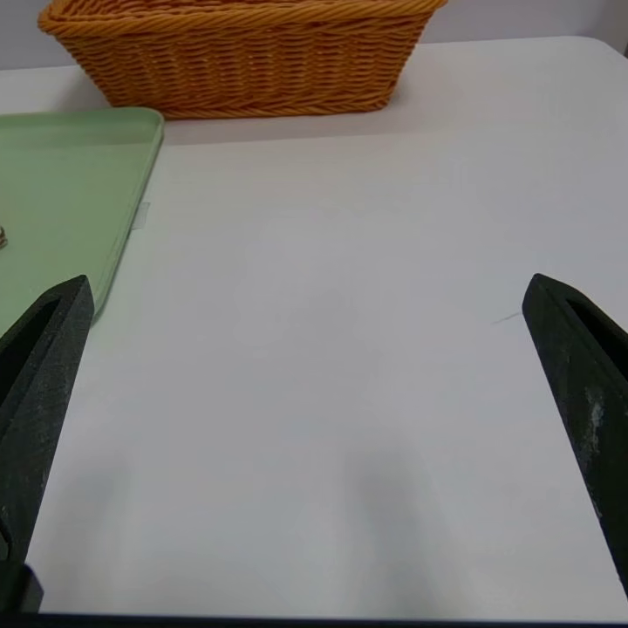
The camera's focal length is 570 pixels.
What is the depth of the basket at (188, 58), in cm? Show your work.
Real span ≈ 23.7 cm
Edge pixels: (76, 59), (406, 59)
Span in the image = 406 − 76 = 330 px
Distance = focal length × real span ÷ span in the image = 570 × 23.7 ÷ 330 = 40.9 cm
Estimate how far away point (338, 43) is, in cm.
39.0
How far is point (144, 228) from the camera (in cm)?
33.6
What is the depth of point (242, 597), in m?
0.177
